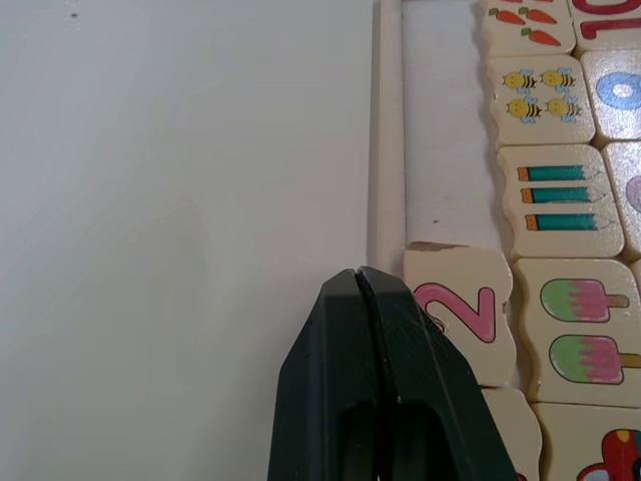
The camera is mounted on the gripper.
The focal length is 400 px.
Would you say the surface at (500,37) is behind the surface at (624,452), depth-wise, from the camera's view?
Yep.
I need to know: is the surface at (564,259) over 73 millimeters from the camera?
Yep.
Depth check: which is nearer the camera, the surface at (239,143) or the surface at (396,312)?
surface at (396,312)
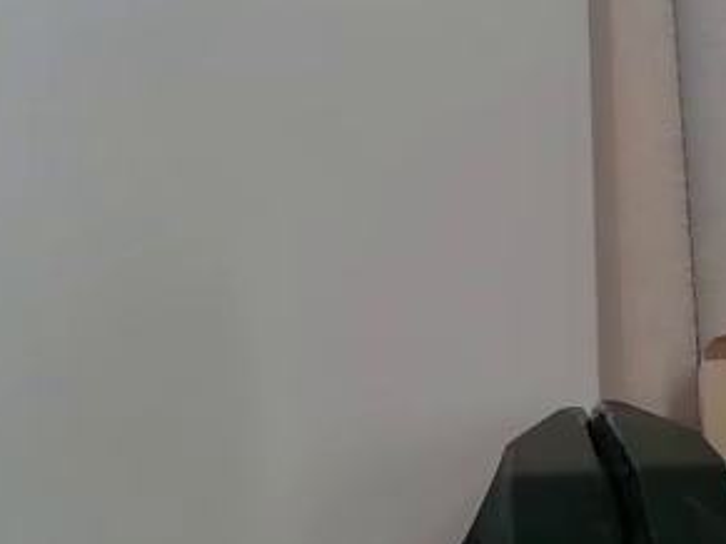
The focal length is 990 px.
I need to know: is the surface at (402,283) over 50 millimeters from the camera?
Yep.
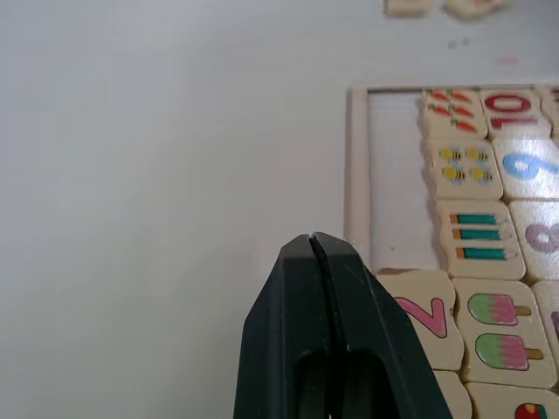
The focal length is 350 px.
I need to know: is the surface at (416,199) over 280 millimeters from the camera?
Nope.
